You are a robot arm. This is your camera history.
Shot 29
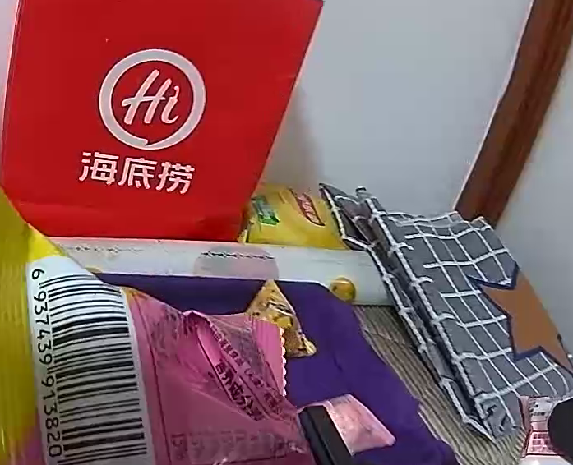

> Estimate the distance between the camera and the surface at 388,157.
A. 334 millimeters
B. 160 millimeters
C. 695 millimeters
C. 695 millimeters
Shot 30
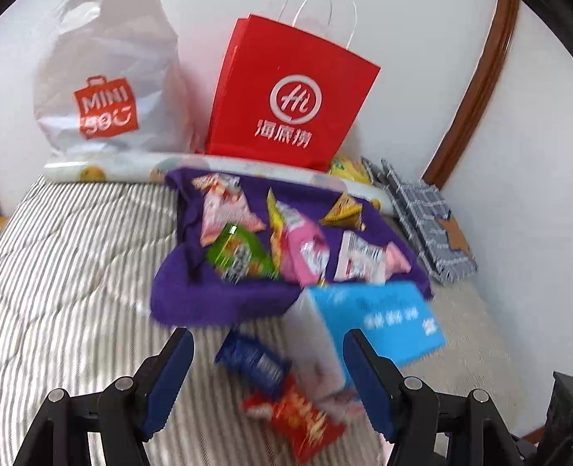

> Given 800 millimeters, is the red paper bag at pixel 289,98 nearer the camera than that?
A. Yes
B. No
A. Yes
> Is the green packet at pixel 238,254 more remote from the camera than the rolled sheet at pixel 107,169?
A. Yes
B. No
B. No
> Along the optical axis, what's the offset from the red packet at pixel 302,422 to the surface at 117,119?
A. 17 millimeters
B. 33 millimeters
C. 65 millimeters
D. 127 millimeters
D. 127 millimeters
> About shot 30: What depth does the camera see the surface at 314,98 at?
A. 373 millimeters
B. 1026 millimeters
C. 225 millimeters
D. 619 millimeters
A. 373 millimeters
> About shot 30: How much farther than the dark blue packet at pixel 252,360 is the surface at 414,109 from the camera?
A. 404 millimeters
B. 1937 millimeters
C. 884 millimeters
A. 404 millimeters
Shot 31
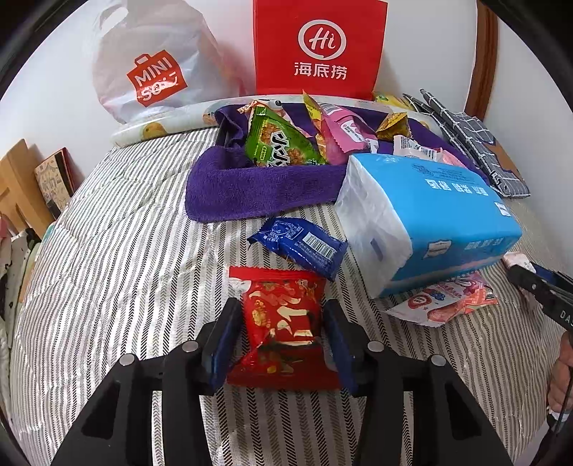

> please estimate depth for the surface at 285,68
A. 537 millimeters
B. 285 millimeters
B. 285 millimeters
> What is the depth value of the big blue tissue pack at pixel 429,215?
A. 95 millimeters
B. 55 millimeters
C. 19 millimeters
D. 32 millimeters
A. 95 millimeters
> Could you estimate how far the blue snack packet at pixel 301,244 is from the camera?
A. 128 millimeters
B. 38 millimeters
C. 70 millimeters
A. 128 millimeters
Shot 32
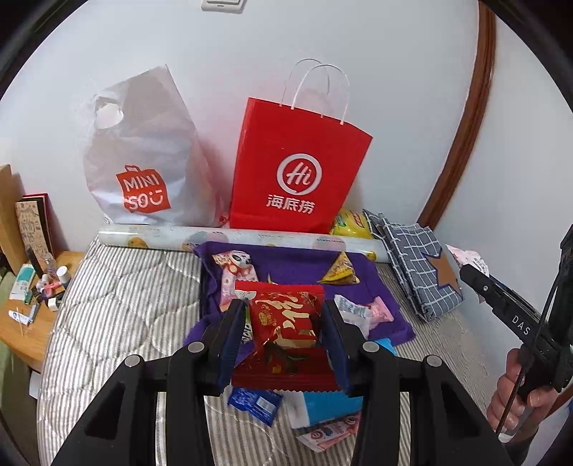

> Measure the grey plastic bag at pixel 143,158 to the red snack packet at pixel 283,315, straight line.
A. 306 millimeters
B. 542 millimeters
A. 306 millimeters
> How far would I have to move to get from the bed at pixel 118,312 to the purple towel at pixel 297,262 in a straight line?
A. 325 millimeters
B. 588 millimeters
A. 325 millimeters
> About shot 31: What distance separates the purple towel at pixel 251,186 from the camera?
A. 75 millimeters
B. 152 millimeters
B. 152 millimeters
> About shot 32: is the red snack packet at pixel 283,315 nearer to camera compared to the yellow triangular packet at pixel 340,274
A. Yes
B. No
A. Yes
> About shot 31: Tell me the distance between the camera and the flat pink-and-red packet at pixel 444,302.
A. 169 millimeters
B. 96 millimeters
B. 96 millimeters
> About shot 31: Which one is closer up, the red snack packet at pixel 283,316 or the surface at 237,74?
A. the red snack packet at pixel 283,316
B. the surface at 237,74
A. the red snack packet at pixel 283,316
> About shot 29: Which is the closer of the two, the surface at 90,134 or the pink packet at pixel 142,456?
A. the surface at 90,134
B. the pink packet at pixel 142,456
B. the pink packet at pixel 142,456
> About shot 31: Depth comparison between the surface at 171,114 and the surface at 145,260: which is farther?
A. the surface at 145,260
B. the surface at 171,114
B. the surface at 171,114
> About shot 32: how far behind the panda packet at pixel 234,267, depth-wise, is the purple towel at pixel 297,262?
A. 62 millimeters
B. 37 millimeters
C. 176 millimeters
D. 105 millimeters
D. 105 millimeters
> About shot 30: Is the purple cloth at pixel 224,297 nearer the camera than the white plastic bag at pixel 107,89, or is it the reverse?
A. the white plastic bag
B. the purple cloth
B. the purple cloth
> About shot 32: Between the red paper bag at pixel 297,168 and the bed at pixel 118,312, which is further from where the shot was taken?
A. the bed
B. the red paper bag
B. the red paper bag
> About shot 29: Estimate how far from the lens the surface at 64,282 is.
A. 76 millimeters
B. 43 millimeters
A. 76 millimeters
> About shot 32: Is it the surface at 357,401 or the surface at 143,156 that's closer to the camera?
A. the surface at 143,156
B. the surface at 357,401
B. the surface at 357,401
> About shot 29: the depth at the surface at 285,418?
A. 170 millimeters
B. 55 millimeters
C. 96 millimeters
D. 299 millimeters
C. 96 millimeters
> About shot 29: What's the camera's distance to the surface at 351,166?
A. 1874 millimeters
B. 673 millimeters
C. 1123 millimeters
B. 673 millimeters
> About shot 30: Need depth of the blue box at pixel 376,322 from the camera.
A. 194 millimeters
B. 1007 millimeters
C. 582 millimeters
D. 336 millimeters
A. 194 millimeters
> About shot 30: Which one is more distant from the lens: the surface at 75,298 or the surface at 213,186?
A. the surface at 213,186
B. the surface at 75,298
A. the surface at 213,186
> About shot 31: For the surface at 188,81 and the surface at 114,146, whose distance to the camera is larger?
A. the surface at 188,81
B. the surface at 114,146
B. the surface at 114,146
